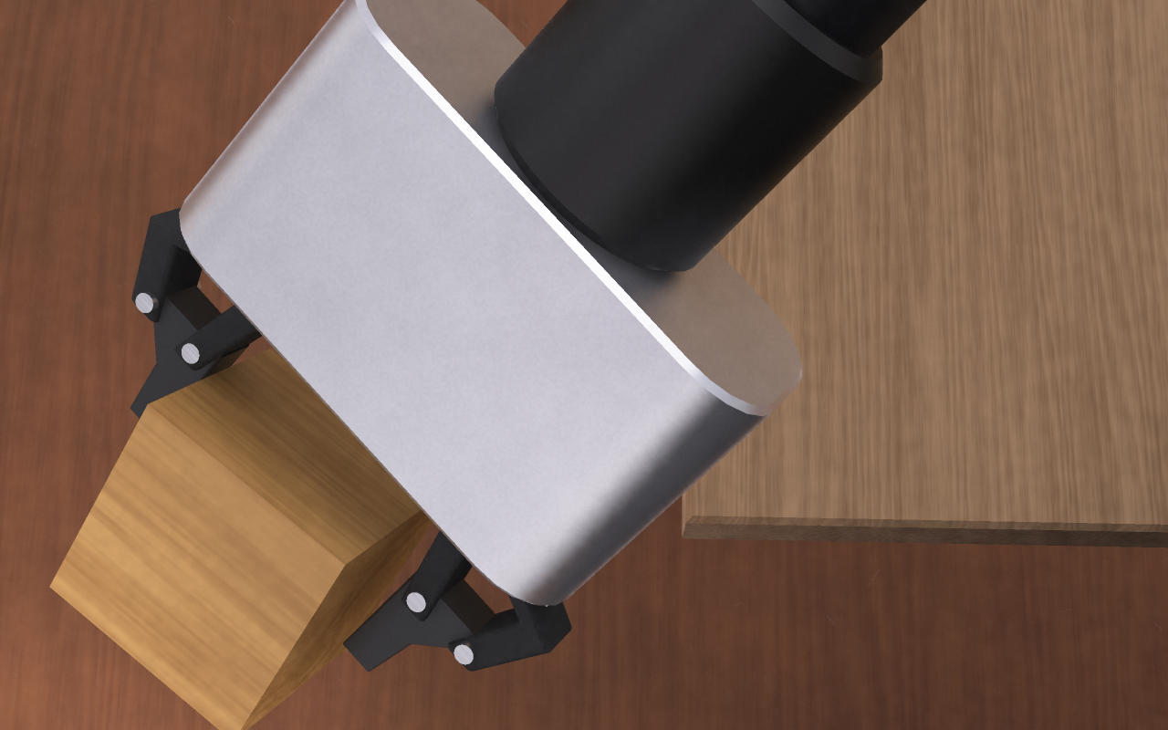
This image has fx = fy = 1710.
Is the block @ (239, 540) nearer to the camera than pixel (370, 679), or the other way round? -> block @ (239, 540)
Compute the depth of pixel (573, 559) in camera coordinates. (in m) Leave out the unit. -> 0.333
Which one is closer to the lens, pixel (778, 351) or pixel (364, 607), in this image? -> pixel (778, 351)
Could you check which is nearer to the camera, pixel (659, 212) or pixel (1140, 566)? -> pixel (659, 212)
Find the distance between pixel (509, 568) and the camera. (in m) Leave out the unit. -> 0.333
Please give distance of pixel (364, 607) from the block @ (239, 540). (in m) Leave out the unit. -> 0.052
